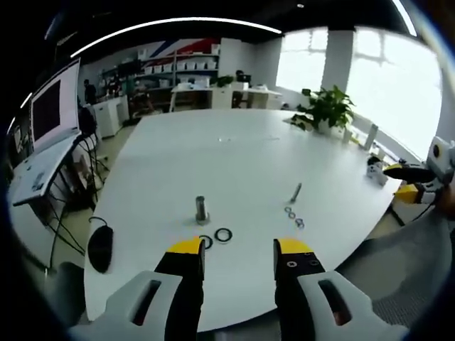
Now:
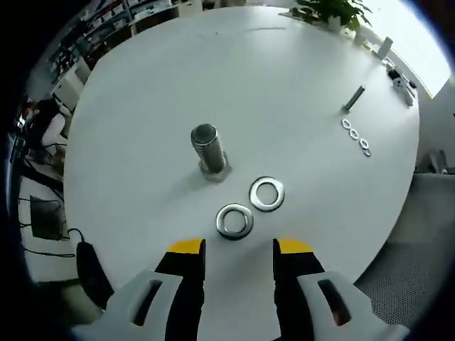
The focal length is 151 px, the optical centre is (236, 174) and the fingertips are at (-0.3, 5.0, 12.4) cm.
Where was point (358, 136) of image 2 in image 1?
[296, 216]
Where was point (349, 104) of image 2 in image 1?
[293, 196]
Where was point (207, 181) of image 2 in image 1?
[197, 223]
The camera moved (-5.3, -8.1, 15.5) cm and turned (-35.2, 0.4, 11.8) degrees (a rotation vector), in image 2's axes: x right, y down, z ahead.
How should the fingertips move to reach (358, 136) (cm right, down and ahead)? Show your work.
In image 1: (296, 216)
Lens distortion: too large to triangulate
Depth ≈ 18.2 cm
Right of the camera ≈ 20.1 cm
Down from the camera ≈ -6.3 cm
Offset = (right, down, depth) - fingertips = (20.1, -6.3, 18.2) - (-0.3, 5.0, 12.4) = (20.4, -11.3, 5.8) cm
Between the fingers? no
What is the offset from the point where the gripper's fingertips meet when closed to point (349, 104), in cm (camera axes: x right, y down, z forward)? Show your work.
In image 1: (293, 196)
Lens distortion: too large to triangulate
Depth ≈ 17.3 cm
Right of the camera ≈ 18.2 cm
Down from the camera ≈ -11.4 cm
Offset = (right, down, depth) - fingertips = (18.2, -11.4, 17.3) - (-0.3, 5.0, 12.4) = (18.5, -16.4, 4.9) cm
Between the fingers? no
